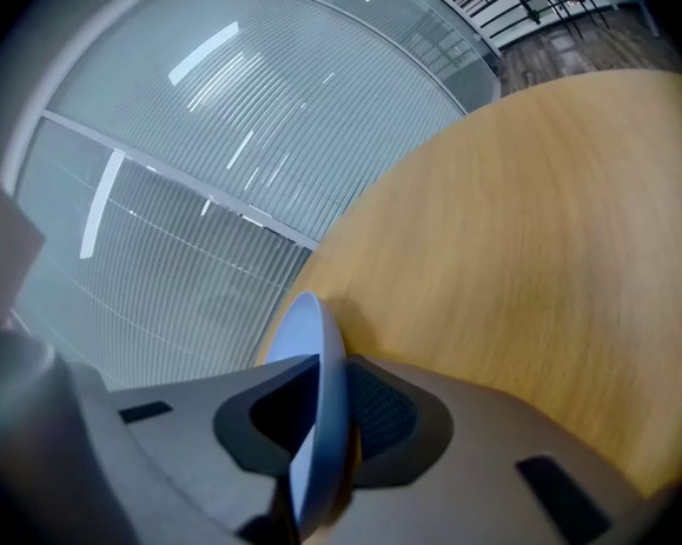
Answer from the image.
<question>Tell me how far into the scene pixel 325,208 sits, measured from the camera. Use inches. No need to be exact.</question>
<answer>Pixel 325,208 sits about 22 inches away.</answer>
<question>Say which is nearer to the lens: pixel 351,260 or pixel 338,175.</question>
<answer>It's pixel 351,260.</answer>
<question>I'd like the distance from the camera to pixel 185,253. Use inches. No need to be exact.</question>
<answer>Somewhere near 18 inches.</answer>
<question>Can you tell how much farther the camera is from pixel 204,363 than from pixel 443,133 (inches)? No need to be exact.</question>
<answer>I'd say 15 inches.</answer>
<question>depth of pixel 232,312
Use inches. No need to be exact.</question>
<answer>21 inches, roughly.</answer>
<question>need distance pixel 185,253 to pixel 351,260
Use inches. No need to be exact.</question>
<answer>approx 22 inches</answer>
